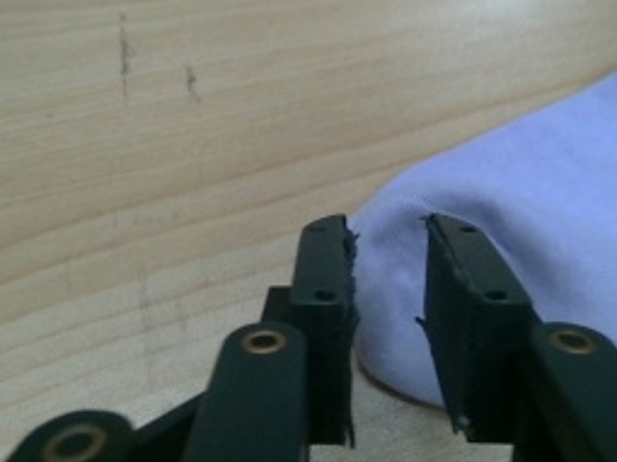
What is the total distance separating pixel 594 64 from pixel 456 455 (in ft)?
0.42

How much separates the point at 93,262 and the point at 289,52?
9.0cm

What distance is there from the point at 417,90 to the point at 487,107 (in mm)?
22

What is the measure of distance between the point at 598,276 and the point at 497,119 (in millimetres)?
56

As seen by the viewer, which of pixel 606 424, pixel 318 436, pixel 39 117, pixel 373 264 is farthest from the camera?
pixel 39 117

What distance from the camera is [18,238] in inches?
5.81

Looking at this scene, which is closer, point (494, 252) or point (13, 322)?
point (494, 252)

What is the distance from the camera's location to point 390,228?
0.400ft

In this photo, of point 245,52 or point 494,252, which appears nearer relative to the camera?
point 494,252

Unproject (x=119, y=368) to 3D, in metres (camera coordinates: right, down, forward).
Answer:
(-0.045, 0.033, 0.128)

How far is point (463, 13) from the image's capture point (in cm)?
17.8

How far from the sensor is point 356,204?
14.5 cm

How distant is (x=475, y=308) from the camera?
7.2cm

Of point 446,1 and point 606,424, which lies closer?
point 606,424

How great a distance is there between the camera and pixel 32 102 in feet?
0.56

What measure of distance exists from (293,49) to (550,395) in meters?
0.14

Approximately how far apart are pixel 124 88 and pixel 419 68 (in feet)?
0.31

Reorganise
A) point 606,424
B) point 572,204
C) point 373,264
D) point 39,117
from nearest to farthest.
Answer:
point 606,424 → point 373,264 → point 572,204 → point 39,117

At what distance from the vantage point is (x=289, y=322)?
7.6 cm

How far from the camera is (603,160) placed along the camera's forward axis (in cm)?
14.2

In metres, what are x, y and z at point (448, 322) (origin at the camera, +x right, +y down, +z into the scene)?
(0.023, 0.015, 0.084)

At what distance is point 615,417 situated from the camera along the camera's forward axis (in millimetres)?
54

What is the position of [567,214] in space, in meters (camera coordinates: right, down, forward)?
(0.069, -0.005, 0.136)
